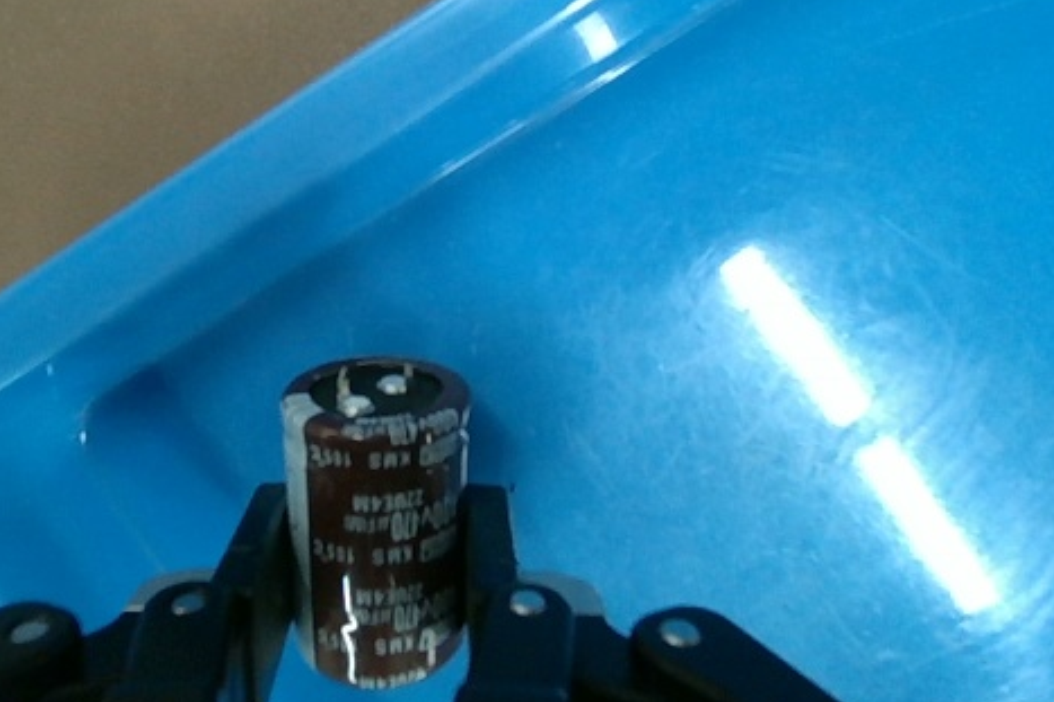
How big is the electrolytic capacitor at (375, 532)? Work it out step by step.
True size ≈ 5.2 cm
Endpoints: (375, 357), (375, 689)
Apparent size = 689 − 357 = 332 px
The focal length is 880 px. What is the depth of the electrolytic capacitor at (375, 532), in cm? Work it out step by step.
Depth = focal length × true size / apparent size = 880 × 5.2 / 332 = 13.8 cm
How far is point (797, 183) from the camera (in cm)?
15.9
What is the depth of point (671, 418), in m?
0.166
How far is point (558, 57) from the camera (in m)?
0.143
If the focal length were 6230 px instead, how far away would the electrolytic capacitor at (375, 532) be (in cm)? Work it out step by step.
Depth = focal length × true size / apparent size = 6230 × 5.2 / 332 = 97.6 cm
